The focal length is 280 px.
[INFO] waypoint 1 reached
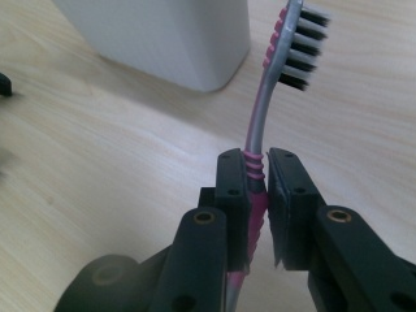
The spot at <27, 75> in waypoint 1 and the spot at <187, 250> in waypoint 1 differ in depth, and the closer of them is the spot at <187, 250> in waypoint 1.
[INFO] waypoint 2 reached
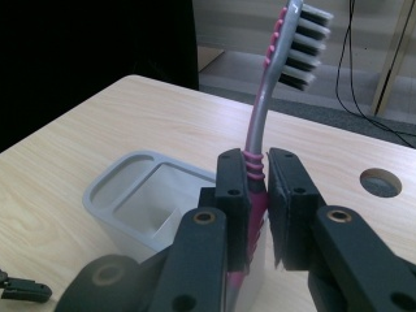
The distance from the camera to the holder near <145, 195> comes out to 26.7 centimeters.
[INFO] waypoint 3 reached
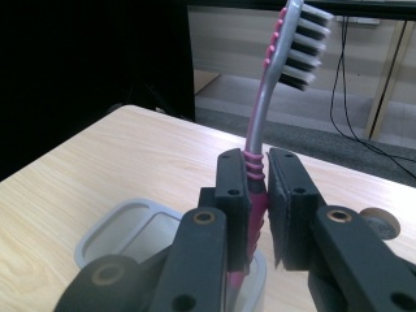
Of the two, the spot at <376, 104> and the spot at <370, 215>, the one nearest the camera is the spot at <370, 215>.
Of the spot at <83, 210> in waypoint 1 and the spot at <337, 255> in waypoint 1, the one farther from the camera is the spot at <83, 210> in waypoint 1.
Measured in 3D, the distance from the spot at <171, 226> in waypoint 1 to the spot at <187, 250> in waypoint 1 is 13.3 centimeters.
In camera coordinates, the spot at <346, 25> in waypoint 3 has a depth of 123.1 centimeters.
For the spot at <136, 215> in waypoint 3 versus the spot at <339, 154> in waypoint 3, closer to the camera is the spot at <136, 215> in waypoint 3.
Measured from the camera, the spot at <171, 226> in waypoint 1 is 18.9 centimeters away.
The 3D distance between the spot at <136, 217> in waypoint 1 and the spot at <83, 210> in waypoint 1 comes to 4.2 centimeters.
